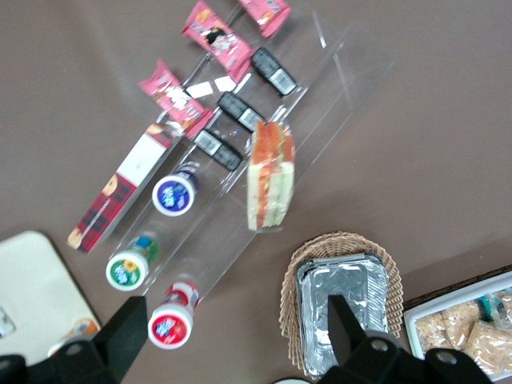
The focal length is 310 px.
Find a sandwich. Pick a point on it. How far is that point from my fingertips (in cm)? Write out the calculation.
Where the fingertips would meet: at (240, 298), depth ≈ 15.5 cm
Sandwich: at (269, 177), depth ≈ 33.9 cm
Ahead = object depth - fingertip depth = 33.9 - 15.5 = 18.4 cm
Right of the fingertips ≈ 2.0 cm
Down from the fingertips ≈ -7.0 cm
Distance = √(ahead² + right² + down²) = √(18.4² + 2.0² + (-7.0)²) = 19.8 cm
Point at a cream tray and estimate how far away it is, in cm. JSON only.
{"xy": [24, 287], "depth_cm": 61.5}
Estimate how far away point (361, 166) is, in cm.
59.5
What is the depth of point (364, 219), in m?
0.615
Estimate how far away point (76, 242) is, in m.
0.488
